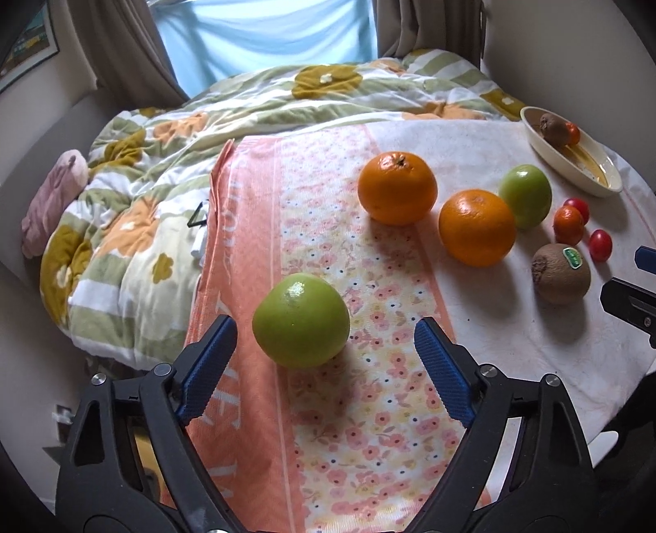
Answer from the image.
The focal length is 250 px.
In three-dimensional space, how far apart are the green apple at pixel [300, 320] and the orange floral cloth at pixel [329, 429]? 7.2 cm
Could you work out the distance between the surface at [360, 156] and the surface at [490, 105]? 72.8 cm
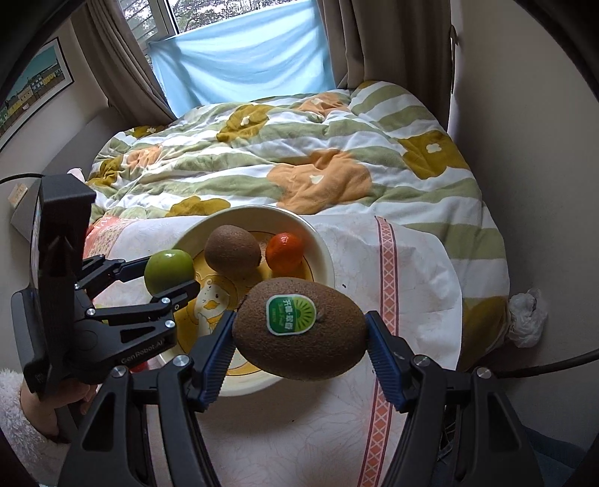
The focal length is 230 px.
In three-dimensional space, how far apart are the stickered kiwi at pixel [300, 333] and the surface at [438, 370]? 5.4 cm
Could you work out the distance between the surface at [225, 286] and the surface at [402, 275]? 18.0 cm
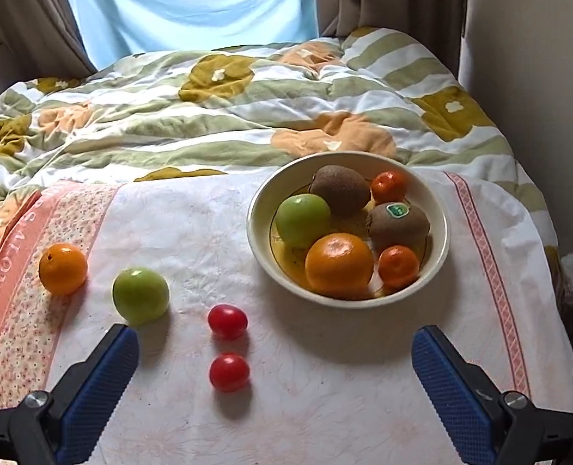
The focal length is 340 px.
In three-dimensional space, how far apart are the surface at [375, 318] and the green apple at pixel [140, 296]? 20.6 cm
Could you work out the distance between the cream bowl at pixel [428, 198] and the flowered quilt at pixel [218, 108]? 70.0 cm
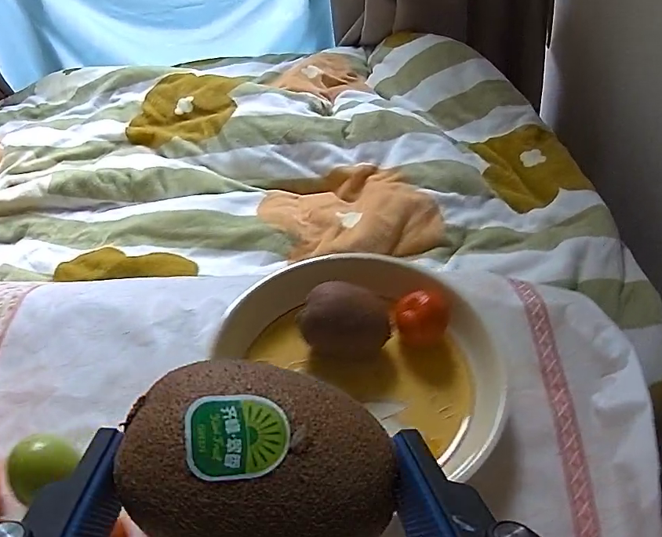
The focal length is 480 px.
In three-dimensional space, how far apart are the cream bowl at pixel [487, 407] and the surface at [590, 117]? 105.3 cm
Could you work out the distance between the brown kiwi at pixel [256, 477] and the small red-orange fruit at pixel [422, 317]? 25.1 cm
